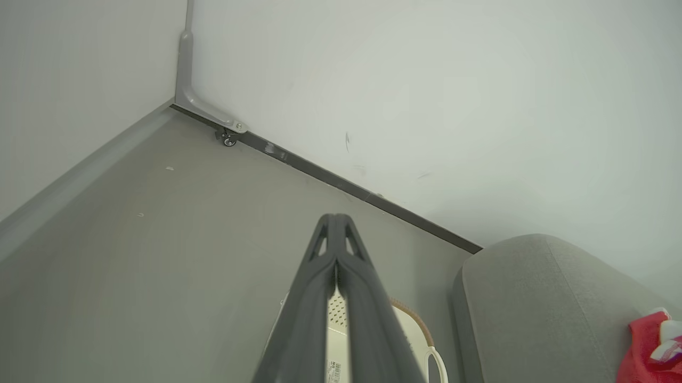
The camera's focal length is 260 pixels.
[INFO] range to the point at (577, 289): 0.504 m.
[INFO] depth diff the point at (501, 132) - the point at (84, 227): 0.221 m.
[INFO] viewer distance to the point at (446, 293): 0.854 m.
[INFO] the point at (446, 293) to the point at (80, 121) straight line: 1.030 m.
